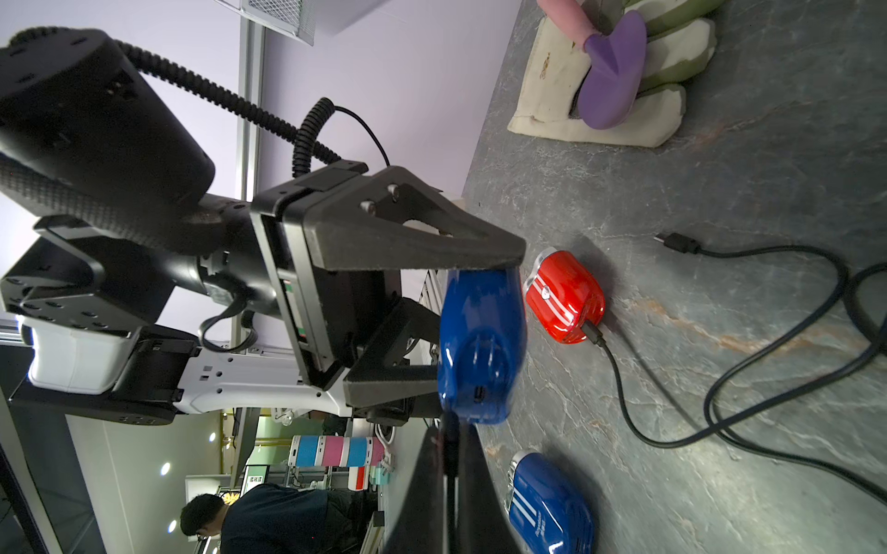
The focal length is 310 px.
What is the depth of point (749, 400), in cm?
14.4
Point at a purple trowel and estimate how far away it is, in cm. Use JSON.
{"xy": [617, 51], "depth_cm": 24.4}
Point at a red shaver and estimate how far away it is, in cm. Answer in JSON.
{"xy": [561, 289], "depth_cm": 23.3}
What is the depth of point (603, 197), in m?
0.251
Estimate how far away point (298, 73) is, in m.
0.507
